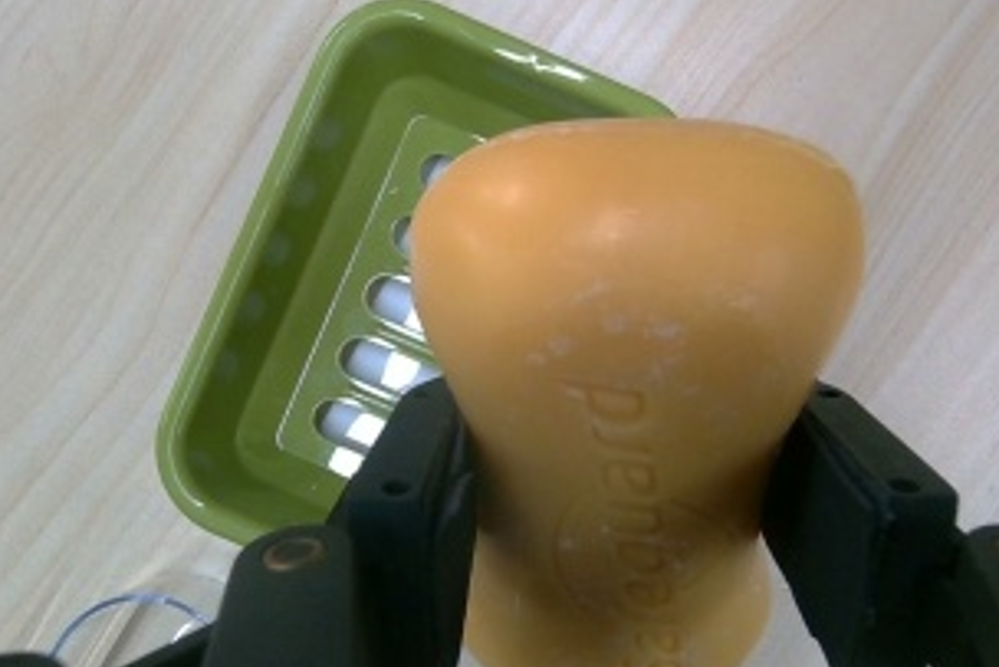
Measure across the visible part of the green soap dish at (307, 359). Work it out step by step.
Real span ≈ 12.4 cm
Edge pixels: (161, 470), (526, 42)
Apparent span = sqrt((526 - 161)^2 + (470 - 42)^2) = 563 px
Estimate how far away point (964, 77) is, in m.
0.196
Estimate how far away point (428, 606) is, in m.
0.071
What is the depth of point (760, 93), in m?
0.195
